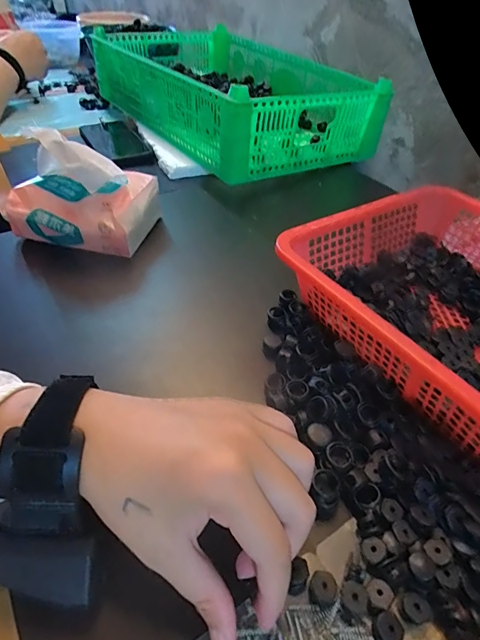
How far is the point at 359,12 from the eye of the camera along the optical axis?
0.639 metres

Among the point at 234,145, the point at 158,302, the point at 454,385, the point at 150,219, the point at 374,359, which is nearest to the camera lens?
the point at 454,385

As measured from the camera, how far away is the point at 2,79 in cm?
69.5

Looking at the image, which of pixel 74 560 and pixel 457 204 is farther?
pixel 457 204

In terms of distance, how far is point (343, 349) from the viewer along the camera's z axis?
311mm

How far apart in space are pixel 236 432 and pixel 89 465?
0.070m

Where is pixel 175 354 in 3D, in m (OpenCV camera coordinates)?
(-0.054, 0.029, 0.331)

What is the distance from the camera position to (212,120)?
0.529m

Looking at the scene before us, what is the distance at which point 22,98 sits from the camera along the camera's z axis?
2.486ft

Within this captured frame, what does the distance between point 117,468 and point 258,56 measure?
2.733ft

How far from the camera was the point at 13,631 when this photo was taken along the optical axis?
193mm

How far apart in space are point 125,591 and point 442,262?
1.283 ft

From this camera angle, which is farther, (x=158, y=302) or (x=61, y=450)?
(x=158, y=302)

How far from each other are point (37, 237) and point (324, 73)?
557mm

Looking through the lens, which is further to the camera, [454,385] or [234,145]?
[234,145]

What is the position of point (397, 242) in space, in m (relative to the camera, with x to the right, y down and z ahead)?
(0.162, -0.079, 0.409)

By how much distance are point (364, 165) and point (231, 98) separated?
33.2cm

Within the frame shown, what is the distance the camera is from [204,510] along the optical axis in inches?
6.83

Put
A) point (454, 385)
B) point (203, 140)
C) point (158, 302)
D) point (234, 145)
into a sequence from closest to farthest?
point (454, 385) → point (158, 302) → point (234, 145) → point (203, 140)

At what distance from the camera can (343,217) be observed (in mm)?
355

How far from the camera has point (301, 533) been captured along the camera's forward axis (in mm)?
193

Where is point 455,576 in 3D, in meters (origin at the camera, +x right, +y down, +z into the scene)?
(0.113, 0.135, 0.209)

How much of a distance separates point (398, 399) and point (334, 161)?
1.486 ft
